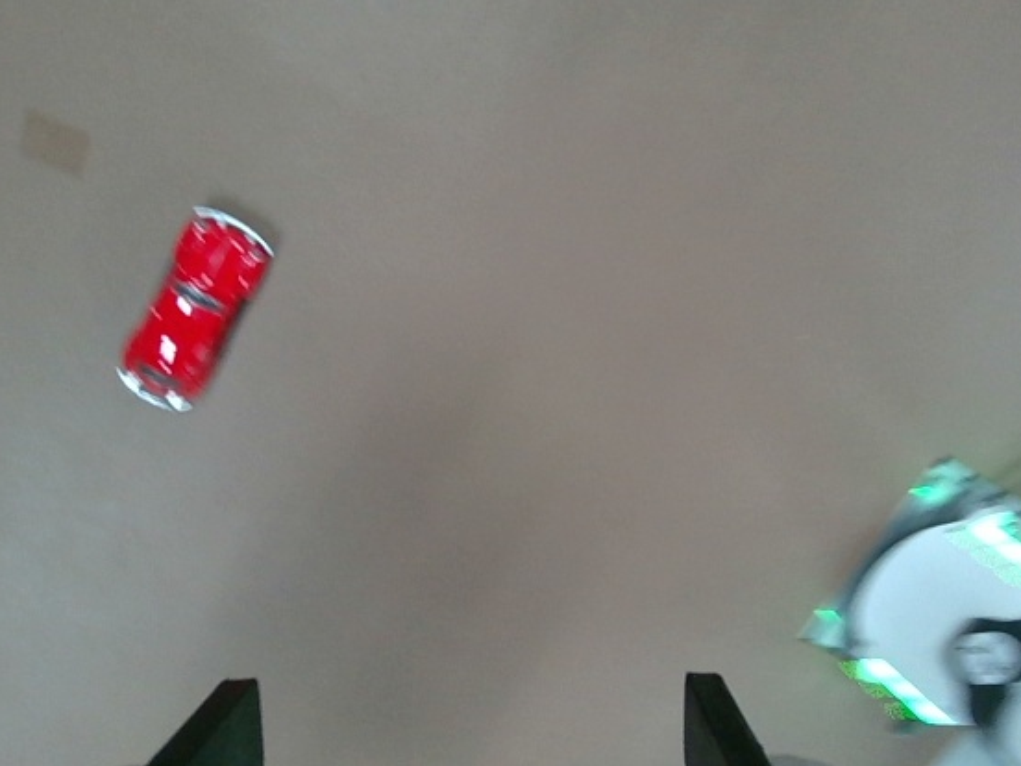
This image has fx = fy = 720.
the toy range from camera - 39.2 centimeters
the toy max extent - 11.9 centimeters
